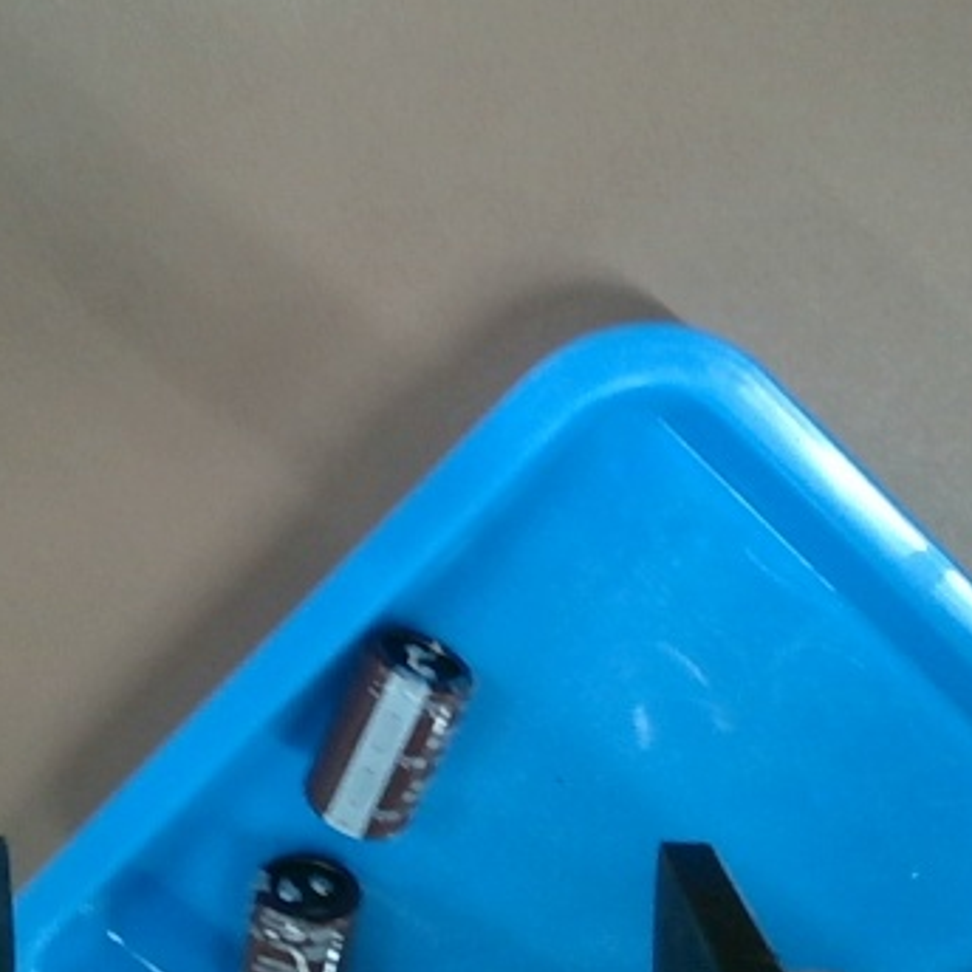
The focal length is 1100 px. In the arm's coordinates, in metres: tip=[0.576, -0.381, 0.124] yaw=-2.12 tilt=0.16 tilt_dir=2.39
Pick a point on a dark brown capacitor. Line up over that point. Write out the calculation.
Dark brown capacitor: at (408, 699)
Going straight down, the gripper lands at: (373, 634)
Error right in the image ≈ 0.009 m
Error up in the image ≈ -0.012 m
Image right, in the arm's axes = (cos(yaw), sin(yaw)) = (cos(-2.12), sin(-2.12)) = (-0.522, -0.853)
Image up, in the arm's axes = (-sin(yaw), cos(yaw)) = (0.853, -0.522)
Move = error right × image right + error up × image up = 0.009 × (-0.522, -0.853) + (-0.012) × (0.853, -0.522) = (-0.015, -0.001) m
New position = tip + move = (0.576, -0.381) + (-0.015, -0.001) = (0.561, -0.382) m
Distance to move = √((-0.015)² + (-0.001)²) = 0.015 m
Already lined up (within 0.02 m)? 0.015 < 0.02, so yes
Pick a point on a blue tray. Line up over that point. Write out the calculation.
Blue tray: at (727, 656)
Going straight down, the gripper lands at: (373, 634)
Error right in the image ≈ 0.091 m
Error up in the image ≈ -0.014 m
Image right, in the arm's axes = (cos(yaw), sin(yaw)) = (cos(-2.12), sin(-2.12)) = (-0.522, -0.853)
Image up, in the arm's axes = (-sin(yaw), cos(yaw)) = (0.853, -0.522)
Move = error right × image right + error up × image up = 0.091 × (-0.522, -0.853) + (-0.014) × (0.853, -0.522) = (-0.059, -0.070) m
New position = tip + move = (0.576, -0.381) + (-0.059, -0.070) = (0.517, -0.451) m
Distance to move = √((-0.059)² + (-0.070)²) = 0.092 m
Already lined up (within 0.02 m)? 0.092 ≥ 0.02, so no
